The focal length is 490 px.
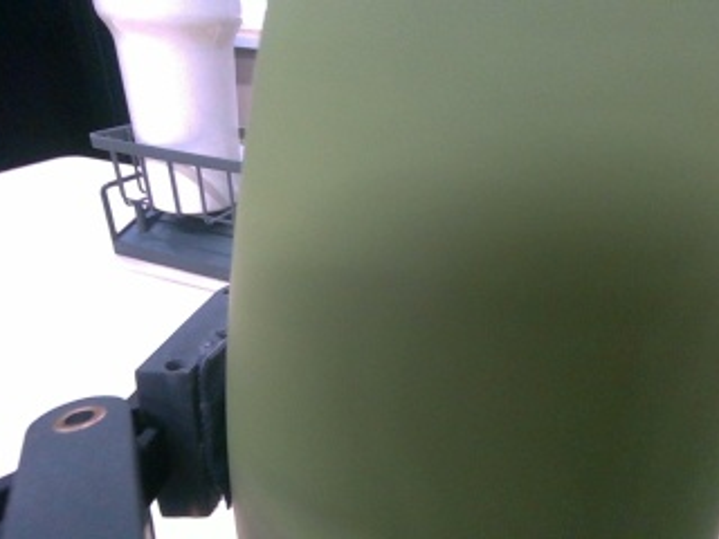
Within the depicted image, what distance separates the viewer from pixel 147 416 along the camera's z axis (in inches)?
2.92

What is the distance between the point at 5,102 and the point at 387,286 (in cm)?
157.8

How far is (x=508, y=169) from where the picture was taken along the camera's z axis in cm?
4.7

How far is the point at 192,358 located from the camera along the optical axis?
0.07 m

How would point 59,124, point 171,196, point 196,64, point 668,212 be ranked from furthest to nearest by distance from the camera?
point 59,124
point 171,196
point 196,64
point 668,212

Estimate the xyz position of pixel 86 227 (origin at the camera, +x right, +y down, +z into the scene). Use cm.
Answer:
(-26.3, -4.0, 49.8)

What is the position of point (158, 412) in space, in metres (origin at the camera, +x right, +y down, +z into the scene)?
(-0.029, 0.021, 0.074)

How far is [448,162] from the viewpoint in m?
0.05

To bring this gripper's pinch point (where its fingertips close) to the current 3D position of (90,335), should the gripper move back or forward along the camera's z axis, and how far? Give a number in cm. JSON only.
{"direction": "forward", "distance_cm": 23.3}

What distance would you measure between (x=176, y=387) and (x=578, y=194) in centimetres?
5.9

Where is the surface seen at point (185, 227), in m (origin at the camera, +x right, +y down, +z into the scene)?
(-0.154, -0.037, 0.449)

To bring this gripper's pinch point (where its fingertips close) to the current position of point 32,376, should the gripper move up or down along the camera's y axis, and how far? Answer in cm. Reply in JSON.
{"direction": "down", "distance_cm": 5.7}

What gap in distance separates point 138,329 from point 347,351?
0.33 meters

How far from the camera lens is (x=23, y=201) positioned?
55.4 centimetres

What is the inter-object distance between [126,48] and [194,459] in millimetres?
361

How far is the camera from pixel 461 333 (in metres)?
0.05

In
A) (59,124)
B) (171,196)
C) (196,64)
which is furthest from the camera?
(59,124)

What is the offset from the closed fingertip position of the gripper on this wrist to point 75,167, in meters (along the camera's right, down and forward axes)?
(-0.384, -0.139, 0.551)

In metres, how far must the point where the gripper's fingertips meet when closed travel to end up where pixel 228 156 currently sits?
0.33

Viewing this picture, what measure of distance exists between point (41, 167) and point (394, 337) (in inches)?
29.21

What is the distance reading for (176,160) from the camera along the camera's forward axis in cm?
37.5

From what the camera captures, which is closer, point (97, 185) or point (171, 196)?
point (171, 196)

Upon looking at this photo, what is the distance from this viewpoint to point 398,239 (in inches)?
1.97

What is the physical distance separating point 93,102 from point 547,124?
168.3cm

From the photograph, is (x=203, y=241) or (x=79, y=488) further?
(x=203, y=241)

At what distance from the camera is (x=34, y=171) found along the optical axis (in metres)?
0.64

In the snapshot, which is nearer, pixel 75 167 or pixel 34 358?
pixel 34 358
